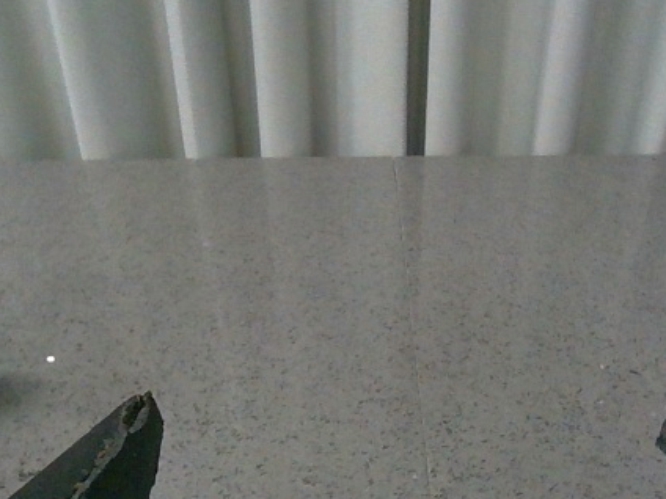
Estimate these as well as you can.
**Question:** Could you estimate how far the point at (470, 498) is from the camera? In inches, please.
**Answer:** 11.1 in

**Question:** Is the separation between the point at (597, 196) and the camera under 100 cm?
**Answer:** yes

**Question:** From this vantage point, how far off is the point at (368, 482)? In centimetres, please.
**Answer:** 29.2 cm

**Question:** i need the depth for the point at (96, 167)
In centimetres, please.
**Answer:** 65.5 cm

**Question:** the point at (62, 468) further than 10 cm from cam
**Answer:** no

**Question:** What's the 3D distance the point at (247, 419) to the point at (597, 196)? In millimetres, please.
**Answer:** 402 mm

